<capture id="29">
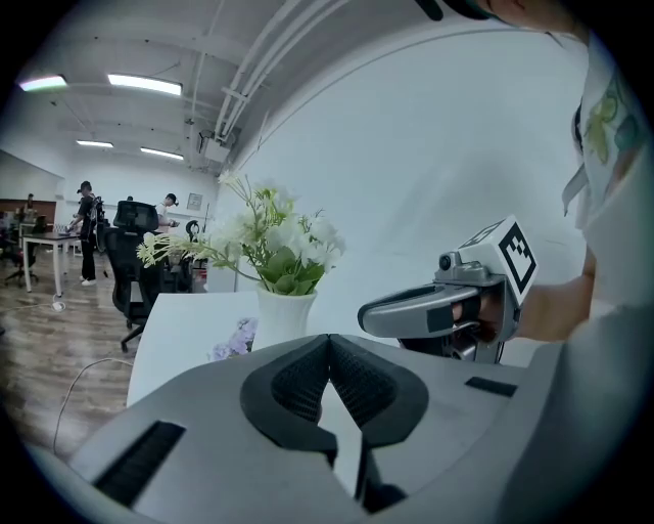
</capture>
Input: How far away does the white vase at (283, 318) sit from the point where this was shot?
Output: 7.2 in
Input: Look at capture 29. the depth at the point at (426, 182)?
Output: 15.3 in
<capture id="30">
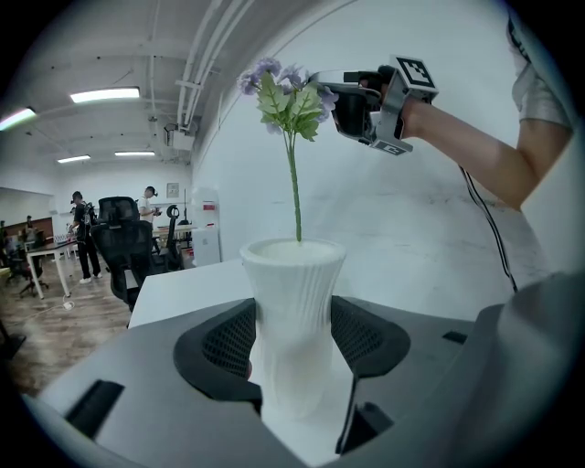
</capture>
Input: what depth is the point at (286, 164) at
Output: 23.7 in
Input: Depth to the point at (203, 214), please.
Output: 56.4 in
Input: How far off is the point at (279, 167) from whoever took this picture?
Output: 25.3 in
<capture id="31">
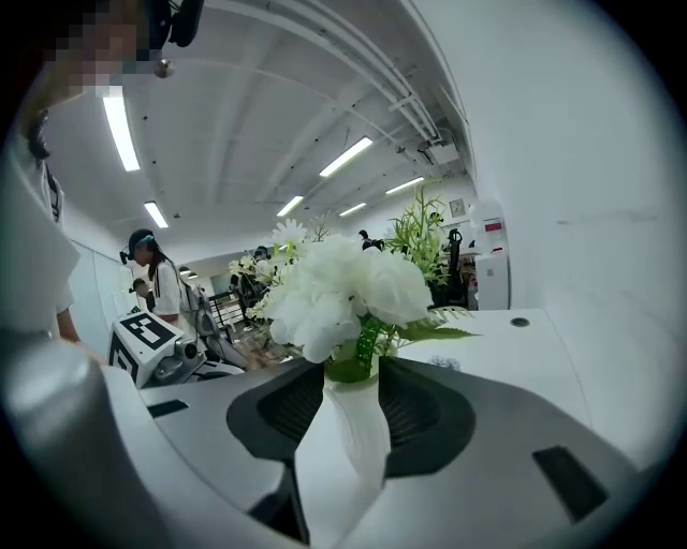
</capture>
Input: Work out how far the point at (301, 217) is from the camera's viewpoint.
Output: 224.7 in
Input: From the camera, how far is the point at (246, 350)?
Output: 97.7 in
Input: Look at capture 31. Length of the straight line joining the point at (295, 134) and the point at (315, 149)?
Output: 23.8 in
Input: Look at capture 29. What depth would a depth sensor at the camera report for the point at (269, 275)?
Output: 6.7 in
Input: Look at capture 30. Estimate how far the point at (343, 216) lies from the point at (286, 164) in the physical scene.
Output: 14.5 in
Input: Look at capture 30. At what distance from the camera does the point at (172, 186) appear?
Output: 168.0 in
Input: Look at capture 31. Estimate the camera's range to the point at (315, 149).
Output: 121.0 in
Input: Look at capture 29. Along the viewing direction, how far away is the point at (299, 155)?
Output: 35.0 in
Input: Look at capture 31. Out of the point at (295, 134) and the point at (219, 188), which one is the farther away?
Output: the point at (219, 188)
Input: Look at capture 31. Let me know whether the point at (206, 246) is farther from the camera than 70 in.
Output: yes
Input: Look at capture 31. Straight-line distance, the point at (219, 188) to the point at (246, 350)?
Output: 163.5 in
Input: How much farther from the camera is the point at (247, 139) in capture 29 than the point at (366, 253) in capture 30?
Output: 77.4 in
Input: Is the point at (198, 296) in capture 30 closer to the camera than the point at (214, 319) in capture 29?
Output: yes
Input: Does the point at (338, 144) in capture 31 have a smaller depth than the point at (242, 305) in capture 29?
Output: no
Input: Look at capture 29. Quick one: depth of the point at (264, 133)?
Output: 60.1 in
